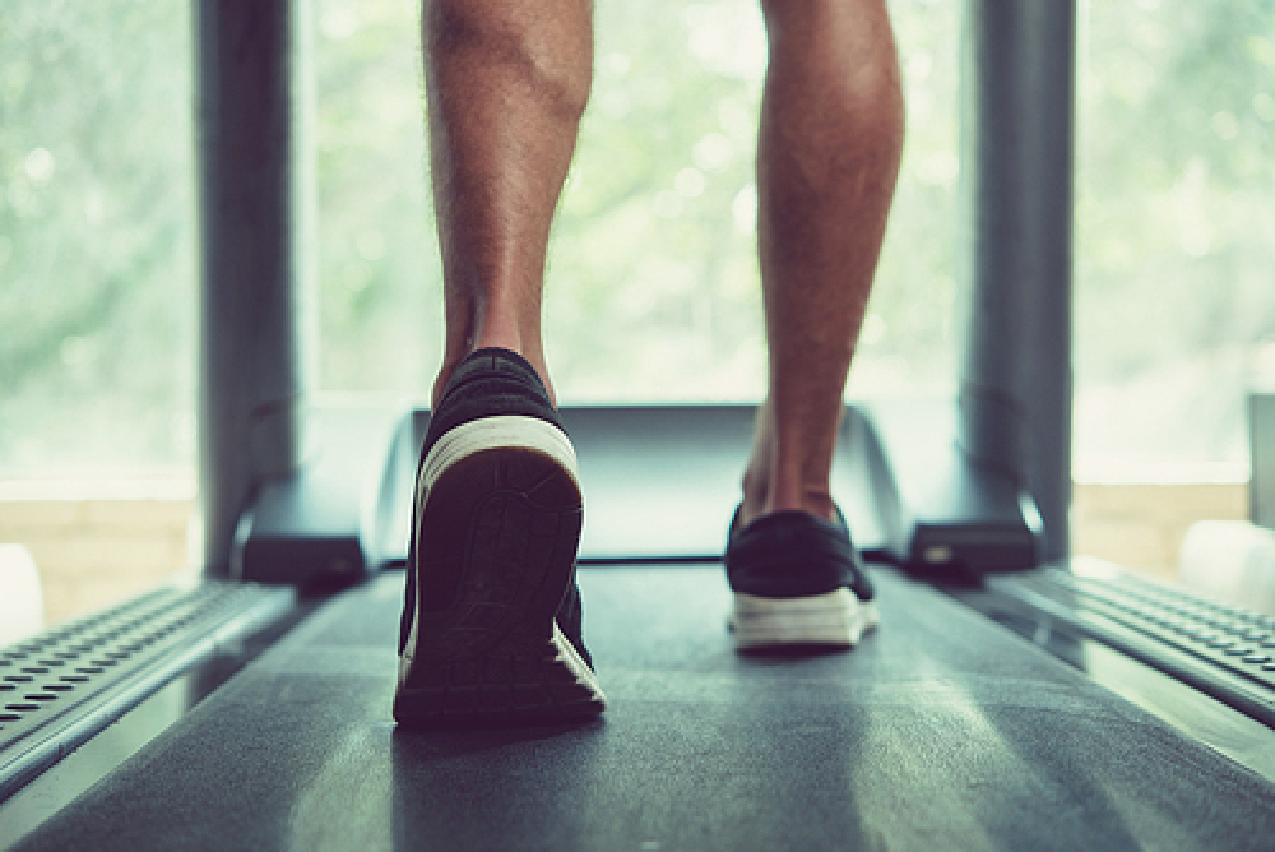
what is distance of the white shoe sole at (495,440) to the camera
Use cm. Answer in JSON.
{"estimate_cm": 82.7}
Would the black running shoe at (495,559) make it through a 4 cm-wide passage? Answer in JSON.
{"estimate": false}
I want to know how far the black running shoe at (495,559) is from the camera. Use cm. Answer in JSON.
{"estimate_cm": 84.7}
